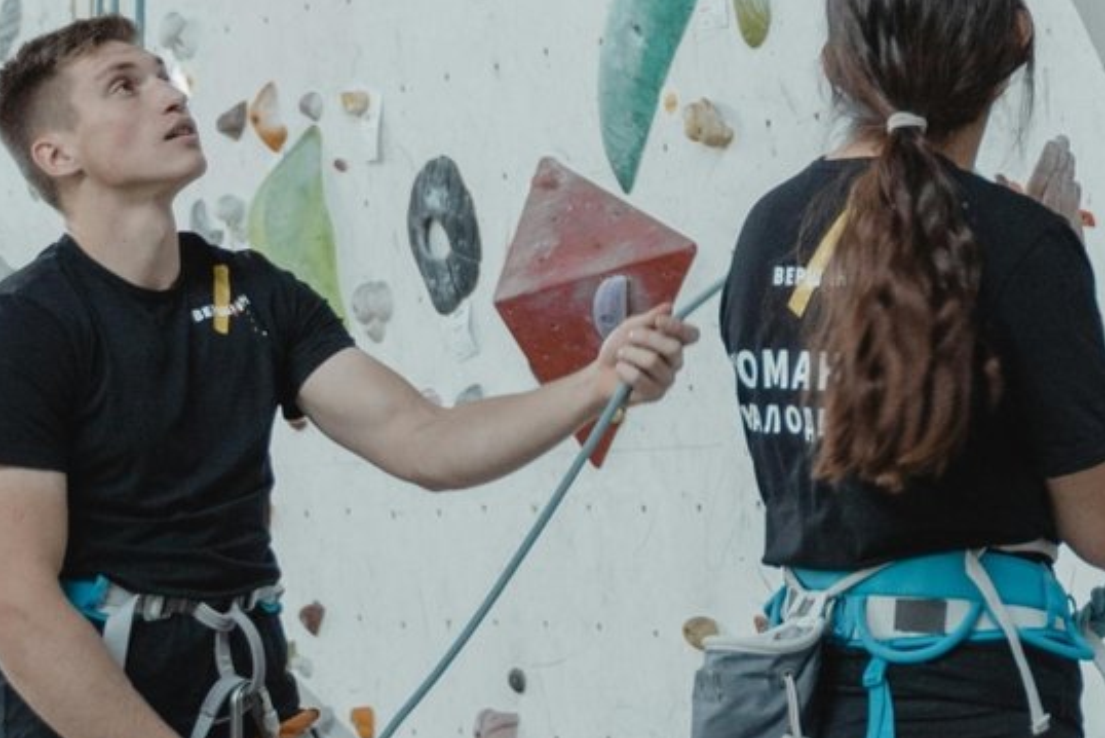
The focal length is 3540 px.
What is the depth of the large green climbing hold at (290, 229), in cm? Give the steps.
Endpoints: (310, 123), (339, 314)
True span ≈ 25.1 cm
Apparent span = √((339 − 310)² + (314 − 123)²) = 193 px
Depth = focal length × true span ÷ apparent span = 3540 × 25.1 ÷ 193 = 460.4 cm
